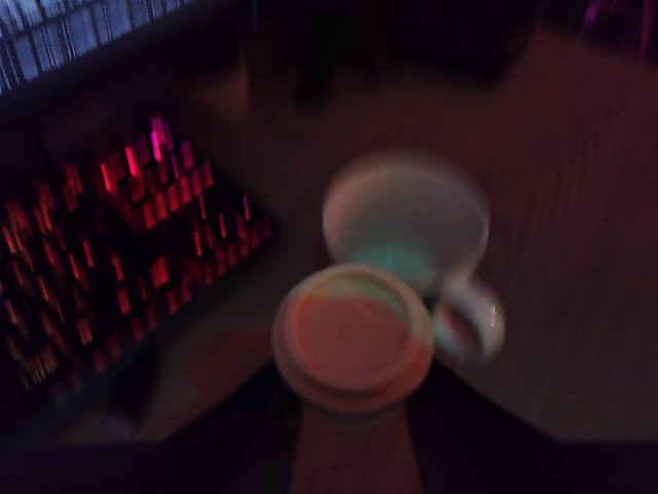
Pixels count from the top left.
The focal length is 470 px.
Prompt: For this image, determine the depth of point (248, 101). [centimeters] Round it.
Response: Maybe 42 cm.

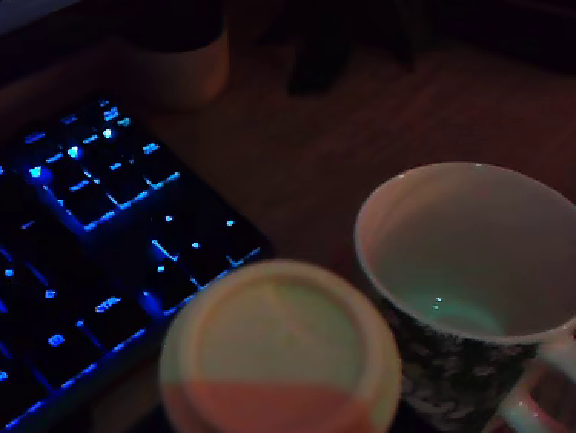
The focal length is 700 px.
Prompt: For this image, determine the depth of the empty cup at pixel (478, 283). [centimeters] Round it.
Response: Maybe 28 cm.

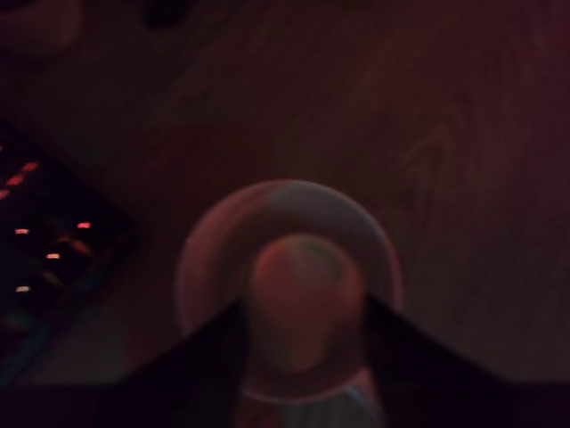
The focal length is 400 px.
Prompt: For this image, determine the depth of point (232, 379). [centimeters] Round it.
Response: Maybe 11 cm.

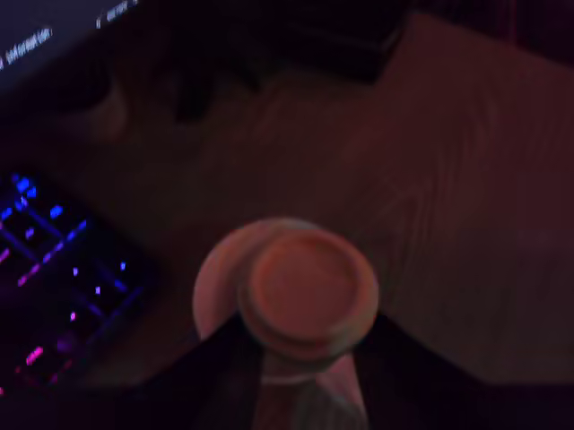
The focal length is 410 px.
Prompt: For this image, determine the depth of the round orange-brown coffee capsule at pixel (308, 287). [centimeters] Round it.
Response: Maybe 9 cm.

